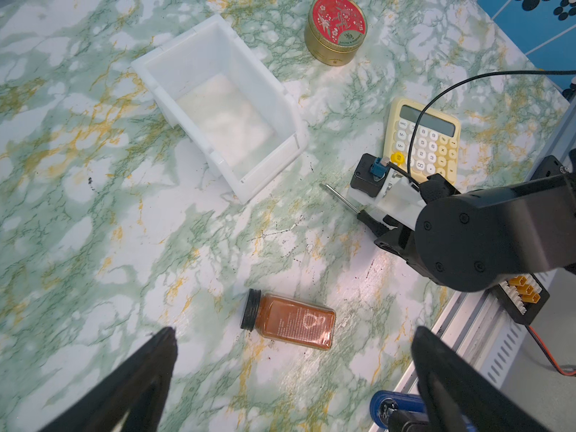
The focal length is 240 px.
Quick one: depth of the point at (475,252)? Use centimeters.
Along the camera's viewing axis, the point at (475,252) is 14.5 centimeters out.

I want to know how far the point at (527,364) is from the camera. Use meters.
In camera coordinates, the point at (527,364) has a depth of 0.379 meters.

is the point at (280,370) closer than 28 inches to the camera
yes

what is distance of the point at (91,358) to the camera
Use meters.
The depth of the point at (91,358) is 0.275 meters.

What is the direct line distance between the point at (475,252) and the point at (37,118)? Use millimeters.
The point at (475,252) and the point at (37,118) are 467 millimeters apart.

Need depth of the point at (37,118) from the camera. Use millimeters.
The estimated depth of the point at (37,118) from the camera is 297 millimeters.

